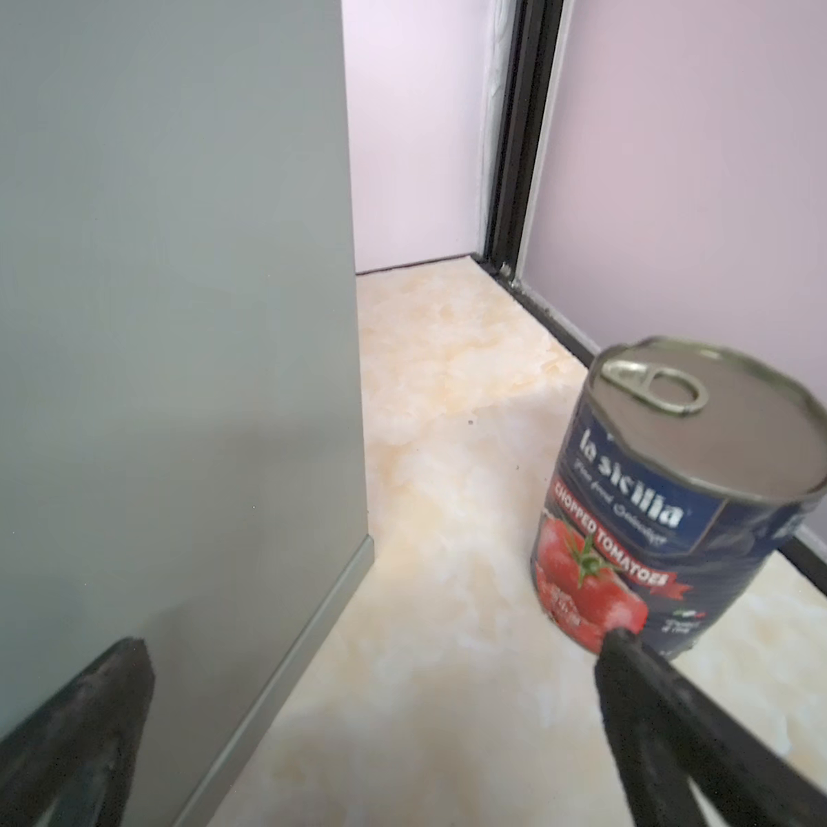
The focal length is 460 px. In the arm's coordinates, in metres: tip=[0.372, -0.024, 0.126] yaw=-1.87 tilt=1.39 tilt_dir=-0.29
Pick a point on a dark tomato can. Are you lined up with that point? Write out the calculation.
Dark tomato can: at (653, 529)
Where the gripper would land if lowered vertically: (383, 816)
Gap right in the picture ≈ 0.089 m
Gap up in the picture ≈ 0.046 m
Picture right, in the arm's axes = (cos(yaw), sin(yaw)) = (cos(-1.87), sin(-1.87)) = (-0.295, -0.956)
Picture up, in the arm's axes = (-sin(yaw), cos(yaw)) = (0.956, -0.295)
Move = gap right × picture right + gap up × picture up = 0.089 × (-0.295, -0.956) + 0.046 × (0.956, -0.295) = (0.018, -0.099) m
Goal = tip + move = (0.372, -0.024) + (0.018, -0.099) = (0.390, -0.123) m
Length of the move = √(0.018² + (-0.099)²) = 0.101 m
Lined up (within 0.02 m)? 0.101 ≥ 0.02, so no
